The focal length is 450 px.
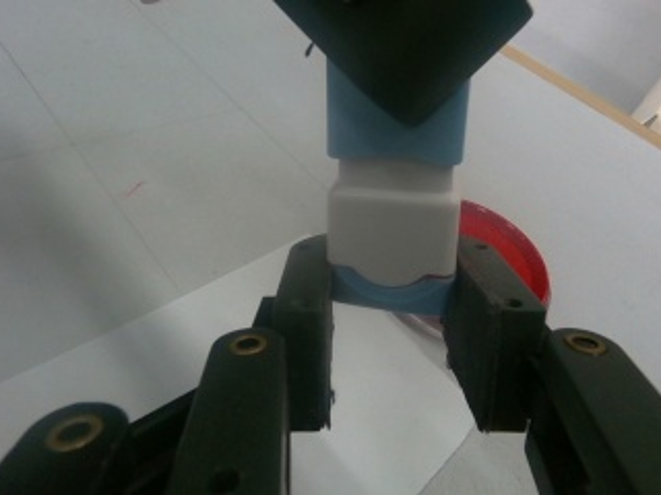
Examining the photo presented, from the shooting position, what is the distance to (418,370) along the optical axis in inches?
6.67

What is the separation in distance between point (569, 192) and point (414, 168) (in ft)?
0.790

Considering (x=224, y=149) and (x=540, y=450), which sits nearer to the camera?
(x=540, y=450)

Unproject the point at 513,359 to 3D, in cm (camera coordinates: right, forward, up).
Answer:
(3.0, 7.2, -1.8)

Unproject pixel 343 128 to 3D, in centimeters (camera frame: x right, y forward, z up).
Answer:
(0.3, 8.2, 2.2)

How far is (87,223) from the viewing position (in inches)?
7.26

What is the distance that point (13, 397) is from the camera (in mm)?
136

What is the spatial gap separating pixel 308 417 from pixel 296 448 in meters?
0.076

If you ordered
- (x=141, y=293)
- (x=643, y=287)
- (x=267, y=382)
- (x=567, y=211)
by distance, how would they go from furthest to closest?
(x=567, y=211) → (x=643, y=287) → (x=141, y=293) → (x=267, y=382)

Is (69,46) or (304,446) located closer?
(304,446)

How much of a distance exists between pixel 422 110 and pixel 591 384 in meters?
0.048

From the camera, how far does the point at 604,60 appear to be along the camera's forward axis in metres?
1.414

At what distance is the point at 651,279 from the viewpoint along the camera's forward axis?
0.238 m

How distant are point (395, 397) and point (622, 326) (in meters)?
0.128

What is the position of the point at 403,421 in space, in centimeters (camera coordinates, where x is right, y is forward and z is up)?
(2.6, 15.5, -6.1)

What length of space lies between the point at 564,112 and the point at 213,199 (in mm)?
309

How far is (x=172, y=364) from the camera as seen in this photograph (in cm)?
15.2

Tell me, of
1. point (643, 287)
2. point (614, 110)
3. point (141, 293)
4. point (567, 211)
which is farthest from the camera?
point (614, 110)

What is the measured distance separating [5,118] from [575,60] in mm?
1689

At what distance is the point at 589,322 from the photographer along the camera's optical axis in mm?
206

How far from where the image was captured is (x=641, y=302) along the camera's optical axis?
0.224 metres

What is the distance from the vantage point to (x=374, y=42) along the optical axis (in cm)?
7.0

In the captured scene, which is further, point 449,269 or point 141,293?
point 141,293
